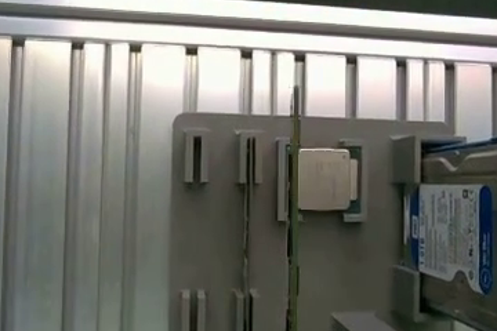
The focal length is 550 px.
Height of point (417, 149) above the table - 45 mm
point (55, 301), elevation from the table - 0 mm
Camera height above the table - 391 mm
